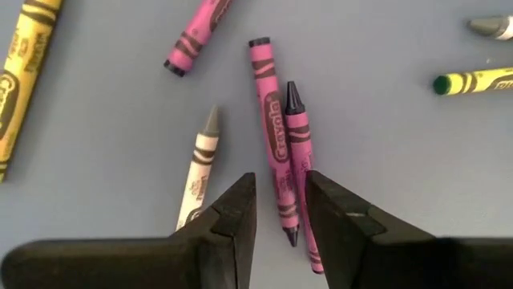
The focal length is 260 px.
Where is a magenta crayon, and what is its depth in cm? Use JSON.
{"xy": [260, 48], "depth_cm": 9.6}
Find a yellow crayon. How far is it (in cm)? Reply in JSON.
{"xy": [494, 79], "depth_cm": 10.5}
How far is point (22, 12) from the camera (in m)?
0.09
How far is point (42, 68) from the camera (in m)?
0.10
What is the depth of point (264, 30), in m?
0.10
